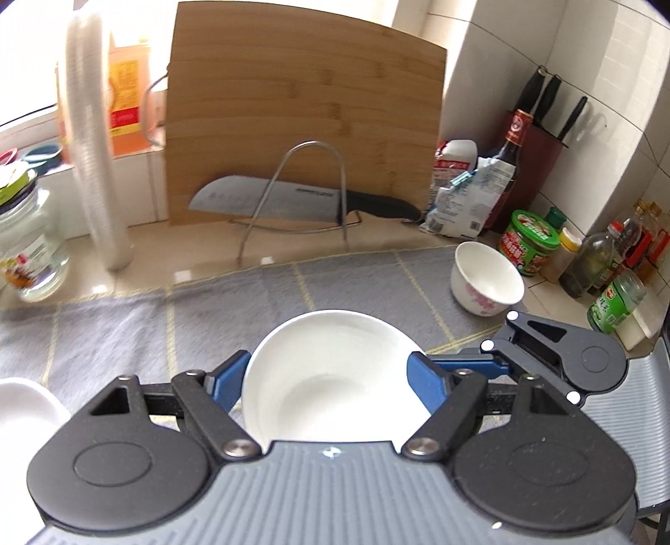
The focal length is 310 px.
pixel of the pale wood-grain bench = not in this picture
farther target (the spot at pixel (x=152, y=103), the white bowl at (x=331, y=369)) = the spot at pixel (x=152, y=103)
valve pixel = no valve in this image
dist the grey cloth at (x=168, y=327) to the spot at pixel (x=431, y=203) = 42.7 centimetres
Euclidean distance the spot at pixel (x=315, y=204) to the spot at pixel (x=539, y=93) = 47.1 centimetres
